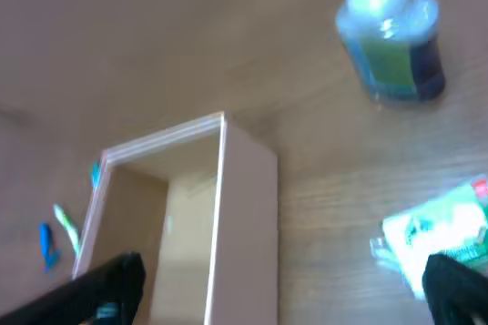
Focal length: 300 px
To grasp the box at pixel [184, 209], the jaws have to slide left.
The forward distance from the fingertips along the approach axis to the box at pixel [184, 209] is 26.5 cm.
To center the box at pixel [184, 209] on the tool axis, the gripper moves 13.2 cm to the left and 15.8 cm down.
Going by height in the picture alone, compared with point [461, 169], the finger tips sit lower.
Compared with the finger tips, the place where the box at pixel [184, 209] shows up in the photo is higher.
